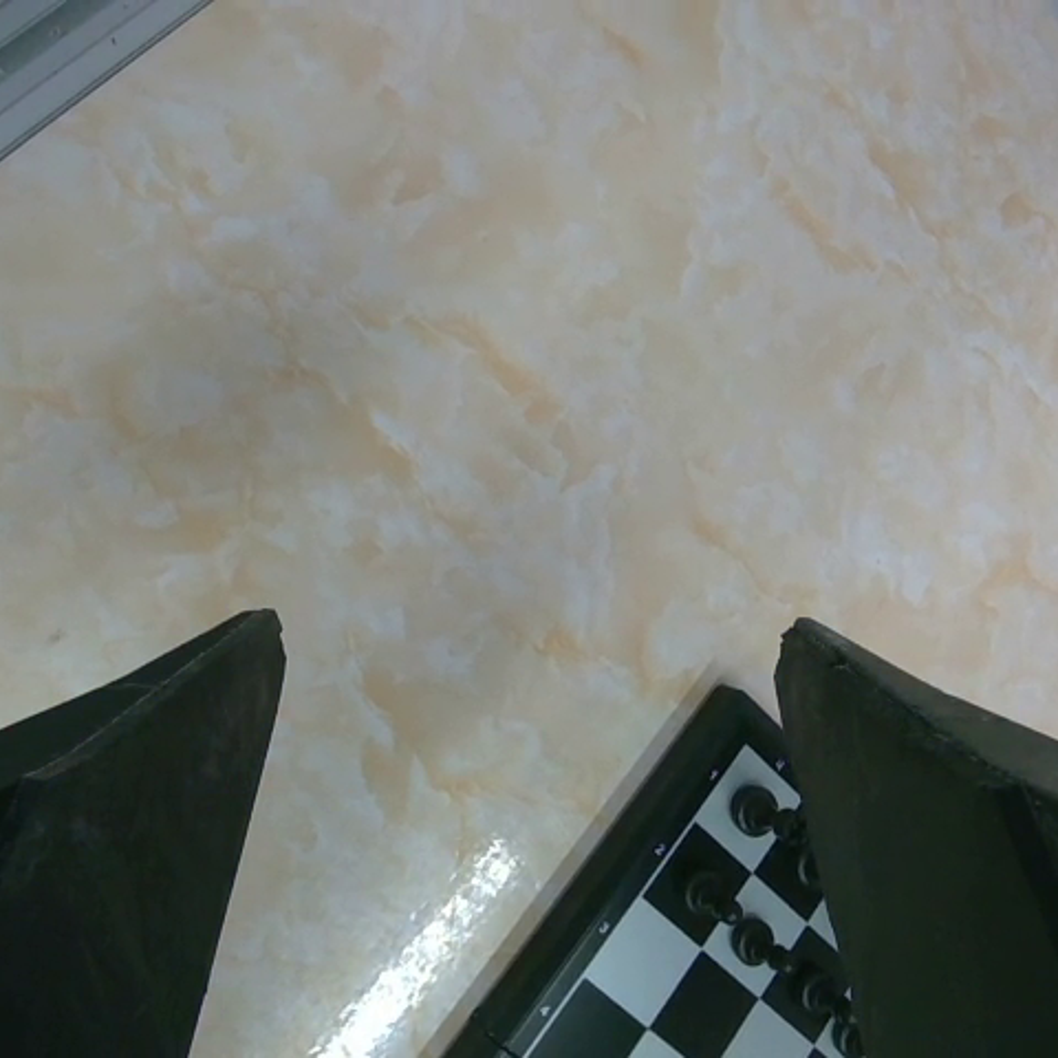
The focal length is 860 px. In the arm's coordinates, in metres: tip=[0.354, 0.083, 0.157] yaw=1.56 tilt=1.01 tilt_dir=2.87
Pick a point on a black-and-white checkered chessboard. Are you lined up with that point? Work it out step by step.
Black-and-white checkered chessboard: at (666, 990)
Going straight down, the gripper lands at: (364, 626)
Error right in the picture ≈ 0.101 m
Error up in the picture ≈ -0.125 m
Picture right, in the arm's axes = (cos(yaw), sin(yaw)) = (cos(1.56), sin(1.56)) = (0.011, 1.000)
Picture up, in the arm's axes = (-sin(yaw), cos(yaw)) = (-1.000, 0.011)
Move = error right × picture right + error up × picture up = 0.101 × (0.011, 1.000) + (-0.125) × (-1.000, 0.011) = (0.126, 0.100) m
Goal = tip + move = (0.354, 0.083) + (0.126, 0.100) = (0.480, 0.183) m
Distance to move = √(0.126² + 0.100²) = 0.161 m
Lined up (within 0.02 m)? 0.161 ≥ 0.02, so no
